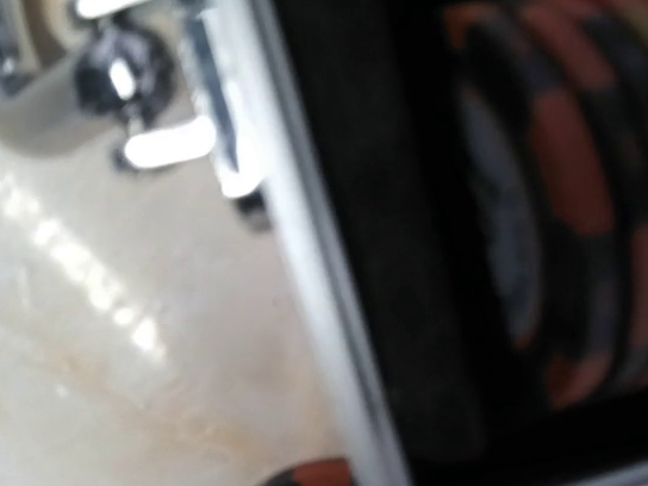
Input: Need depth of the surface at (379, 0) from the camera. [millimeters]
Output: 43 millimeters
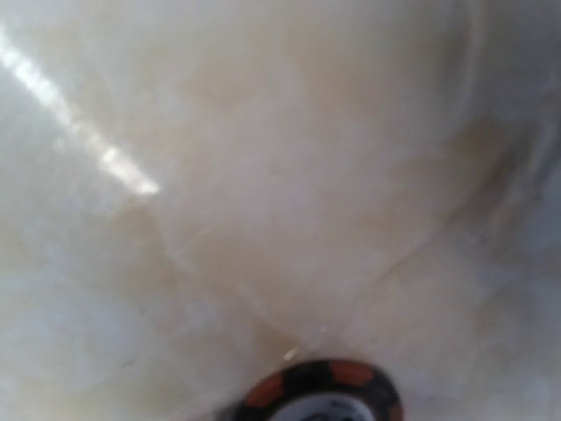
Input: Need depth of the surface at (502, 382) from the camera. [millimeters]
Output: 101 millimeters
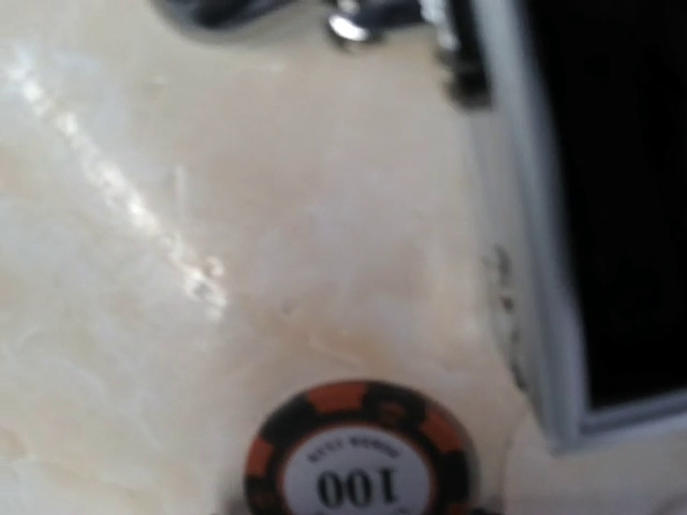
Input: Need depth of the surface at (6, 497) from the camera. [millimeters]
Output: 101 millimeters
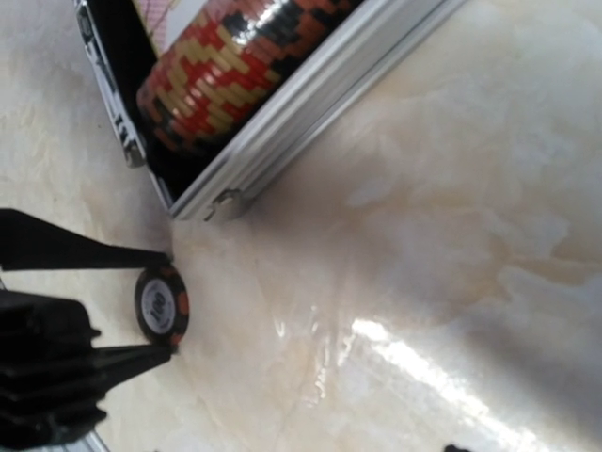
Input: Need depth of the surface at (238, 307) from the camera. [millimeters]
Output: 193 millimeters
